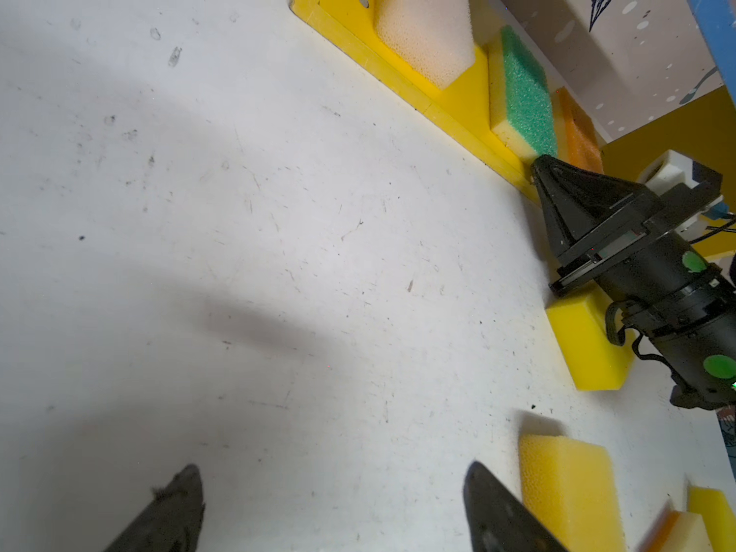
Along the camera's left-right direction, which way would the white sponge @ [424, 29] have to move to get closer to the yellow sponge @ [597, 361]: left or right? right
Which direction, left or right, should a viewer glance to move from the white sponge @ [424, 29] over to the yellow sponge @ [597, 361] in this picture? right
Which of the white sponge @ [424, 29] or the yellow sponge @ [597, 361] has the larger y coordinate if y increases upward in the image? the white sponge
